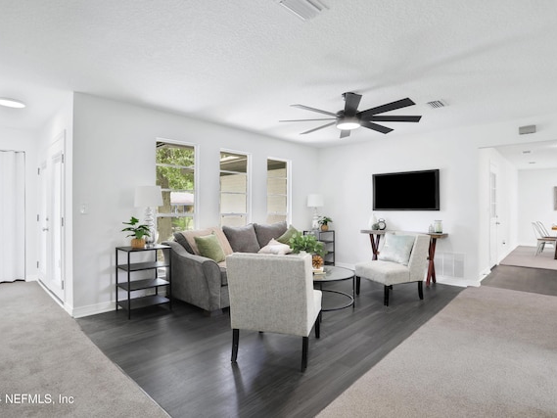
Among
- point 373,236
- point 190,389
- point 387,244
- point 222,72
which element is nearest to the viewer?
point 190,389

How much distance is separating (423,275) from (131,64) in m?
4.36

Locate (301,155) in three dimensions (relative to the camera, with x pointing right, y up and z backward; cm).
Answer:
(47, 113, -697)

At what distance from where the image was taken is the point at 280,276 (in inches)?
100

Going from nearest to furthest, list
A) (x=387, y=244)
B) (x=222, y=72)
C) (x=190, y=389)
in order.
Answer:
(x=190, y=389) → (x=222, y=72) → (x=387, y=244)

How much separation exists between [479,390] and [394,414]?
75 cm

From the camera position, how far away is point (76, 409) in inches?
82.0

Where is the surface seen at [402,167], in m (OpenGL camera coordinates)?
(2.30, 0.76, -6.13)

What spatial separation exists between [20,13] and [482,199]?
616 centimetres

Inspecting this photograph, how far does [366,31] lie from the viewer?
2.56 meters

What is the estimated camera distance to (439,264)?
18.8 ft

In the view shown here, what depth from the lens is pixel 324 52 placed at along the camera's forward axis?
291 centimetres

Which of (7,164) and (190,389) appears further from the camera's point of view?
(7,164)

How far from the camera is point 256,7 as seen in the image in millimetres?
2258

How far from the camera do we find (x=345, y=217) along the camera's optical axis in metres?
6.93

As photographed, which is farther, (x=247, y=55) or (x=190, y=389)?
(x=247, y=55)

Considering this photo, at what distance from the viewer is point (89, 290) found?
3.96m

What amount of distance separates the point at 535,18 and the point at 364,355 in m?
2.87

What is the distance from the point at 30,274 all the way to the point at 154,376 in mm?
4656

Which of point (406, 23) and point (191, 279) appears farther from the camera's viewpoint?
point (191, 279)

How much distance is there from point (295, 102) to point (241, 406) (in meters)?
3.40

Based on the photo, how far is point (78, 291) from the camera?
3.89 m

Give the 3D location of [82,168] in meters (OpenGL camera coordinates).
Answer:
(-2.32, 0.47, -3.93)
